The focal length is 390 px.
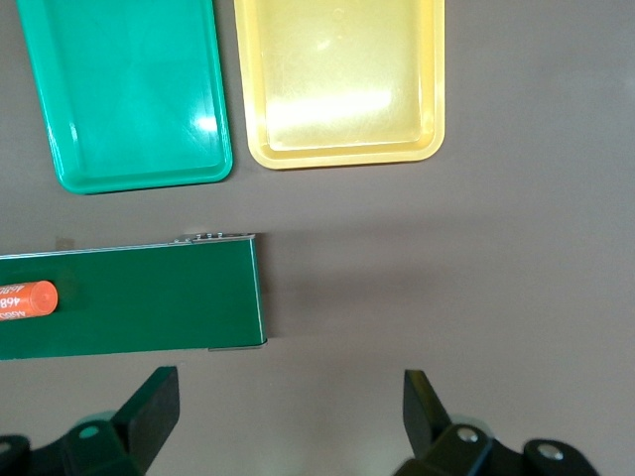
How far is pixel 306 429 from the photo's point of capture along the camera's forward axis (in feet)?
2.090

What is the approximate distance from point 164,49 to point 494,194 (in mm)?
508

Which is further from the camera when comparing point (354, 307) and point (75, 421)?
point (75, 421)

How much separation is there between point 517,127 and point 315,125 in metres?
0.284

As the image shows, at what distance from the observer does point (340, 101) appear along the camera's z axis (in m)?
0.533

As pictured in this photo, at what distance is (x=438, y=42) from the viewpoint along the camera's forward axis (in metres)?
0.493

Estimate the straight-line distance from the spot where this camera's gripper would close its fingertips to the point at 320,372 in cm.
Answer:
47.7

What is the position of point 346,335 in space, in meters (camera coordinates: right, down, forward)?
(0.042, 0.150, 0.601)

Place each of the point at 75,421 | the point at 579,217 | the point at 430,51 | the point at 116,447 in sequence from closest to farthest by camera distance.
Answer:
the point at 116,447 < the point at 430,51 < the point at 579,217 < the point at 75,421

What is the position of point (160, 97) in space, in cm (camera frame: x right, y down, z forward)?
(-22.5, -20.0, 53.7)

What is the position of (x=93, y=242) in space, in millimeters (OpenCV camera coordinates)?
(-345, 4, 582)

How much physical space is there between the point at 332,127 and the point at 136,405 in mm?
476

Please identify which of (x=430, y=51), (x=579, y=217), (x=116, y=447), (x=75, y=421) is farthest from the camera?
(x=75, y=421)

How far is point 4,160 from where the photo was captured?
560mm

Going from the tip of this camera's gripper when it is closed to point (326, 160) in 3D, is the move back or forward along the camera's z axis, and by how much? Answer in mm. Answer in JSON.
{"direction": "forward", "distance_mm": 368}

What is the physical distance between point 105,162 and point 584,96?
684 millimetres

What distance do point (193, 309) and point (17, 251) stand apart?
31.2 cm

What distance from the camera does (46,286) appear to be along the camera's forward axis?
1.681 ft

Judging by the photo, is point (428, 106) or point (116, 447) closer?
point (116, 447)

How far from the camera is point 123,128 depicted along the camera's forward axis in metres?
0.546

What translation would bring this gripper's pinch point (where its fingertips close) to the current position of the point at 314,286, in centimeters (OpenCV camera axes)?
(0.2, 1.1, 42.3)

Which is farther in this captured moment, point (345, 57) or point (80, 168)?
point (80, 168)

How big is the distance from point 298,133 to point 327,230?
14.6 cm

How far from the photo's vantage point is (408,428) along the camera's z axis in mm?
139

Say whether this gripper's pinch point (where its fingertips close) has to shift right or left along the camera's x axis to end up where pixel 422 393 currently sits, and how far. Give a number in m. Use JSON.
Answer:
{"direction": "right", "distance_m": 0.045}

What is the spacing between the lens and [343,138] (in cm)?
54.4

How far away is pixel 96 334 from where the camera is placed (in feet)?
1.754
